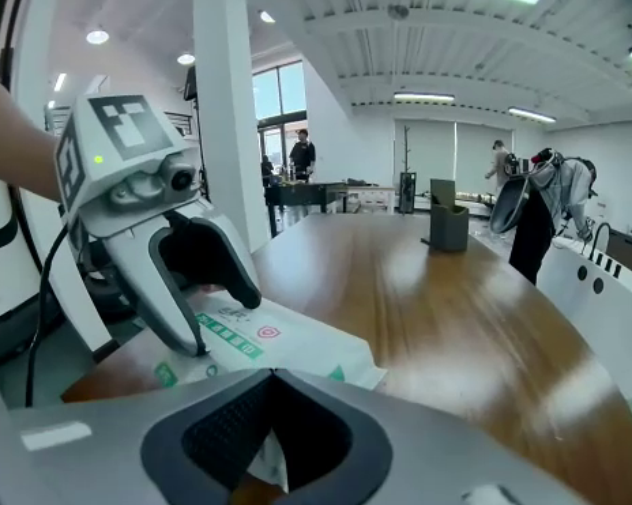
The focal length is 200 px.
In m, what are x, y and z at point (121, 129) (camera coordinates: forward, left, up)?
(0.084, 0.115, 0.081)

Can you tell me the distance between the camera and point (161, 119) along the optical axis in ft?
0.37

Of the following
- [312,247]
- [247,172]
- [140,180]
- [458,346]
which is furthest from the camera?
[247,172]

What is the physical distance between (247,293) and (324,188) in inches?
50.63

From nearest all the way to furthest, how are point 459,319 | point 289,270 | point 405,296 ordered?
point 459,319 → point 405,296 → point 289,270

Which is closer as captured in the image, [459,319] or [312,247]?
[459,319]

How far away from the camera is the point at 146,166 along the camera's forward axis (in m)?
0.10

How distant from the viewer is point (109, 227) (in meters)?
0.08

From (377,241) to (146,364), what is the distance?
0.51 metres

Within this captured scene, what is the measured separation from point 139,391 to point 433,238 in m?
0.60

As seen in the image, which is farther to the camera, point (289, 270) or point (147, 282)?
point (289, 270)

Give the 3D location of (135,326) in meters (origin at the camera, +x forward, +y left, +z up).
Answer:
(0.699, 0.838, -0.342)

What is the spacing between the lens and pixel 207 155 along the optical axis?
0.93 metres

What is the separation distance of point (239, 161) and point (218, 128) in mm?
210

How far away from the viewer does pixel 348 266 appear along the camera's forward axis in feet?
1.24

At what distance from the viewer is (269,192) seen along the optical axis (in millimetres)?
1533

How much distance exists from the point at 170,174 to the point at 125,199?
0.04 m

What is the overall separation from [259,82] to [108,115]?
732.2cm

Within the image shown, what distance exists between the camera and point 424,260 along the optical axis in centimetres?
40.9

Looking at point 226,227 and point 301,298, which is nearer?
point 226,227

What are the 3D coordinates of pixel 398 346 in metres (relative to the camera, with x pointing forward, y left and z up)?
(0.195, -0.086, -0.092)

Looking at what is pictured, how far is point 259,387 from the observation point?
78mm

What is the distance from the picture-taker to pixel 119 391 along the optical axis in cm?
10.7
